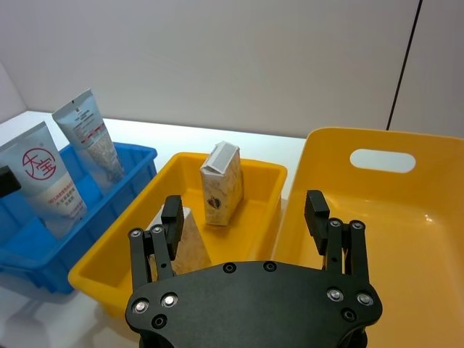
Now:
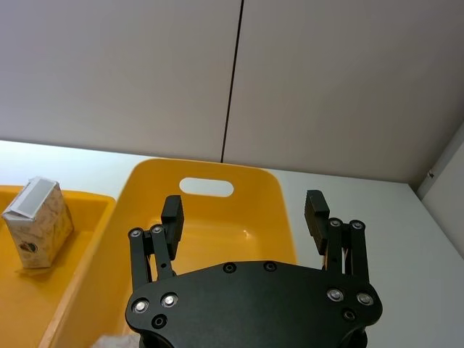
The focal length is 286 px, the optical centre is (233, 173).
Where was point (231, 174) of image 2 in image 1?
[414, 145]
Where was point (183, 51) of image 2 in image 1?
[353, 20]
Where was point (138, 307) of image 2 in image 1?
on the gripper
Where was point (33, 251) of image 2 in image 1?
[217, 207]
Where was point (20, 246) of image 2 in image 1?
[208, 201]
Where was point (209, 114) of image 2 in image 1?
[376, 89]
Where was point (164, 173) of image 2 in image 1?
[335, 144]
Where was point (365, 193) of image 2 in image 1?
out of view
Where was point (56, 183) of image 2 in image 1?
[238, 148]
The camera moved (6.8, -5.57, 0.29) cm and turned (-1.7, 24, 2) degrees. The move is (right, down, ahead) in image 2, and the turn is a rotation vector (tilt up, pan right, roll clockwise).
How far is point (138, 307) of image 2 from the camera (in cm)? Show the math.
Same point in image 1: it moves with the camera, so can't triangulate
Depth by eye ≈ 11.0 cm
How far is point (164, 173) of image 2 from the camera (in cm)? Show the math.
Same point in image 1: (335, 144)
Lens distortion: small
Corrected for the turn = (335, 144) rotated by (1.7, -24, -2) degrees = (210, 136)
Disparity in x = 210 − 164 = 46 px
Pixels from centre = 210 − 233 = -23 px
Depth = (focal length × move right − pixels from centre × move ahead) ÷ disparity = (286 × 6.8 − (-23) × 0.29) ÷ 46 = (1944.8 − (-6.67)) ÷ 46 = 1951.47 ÷ 46 = 42.4 cm
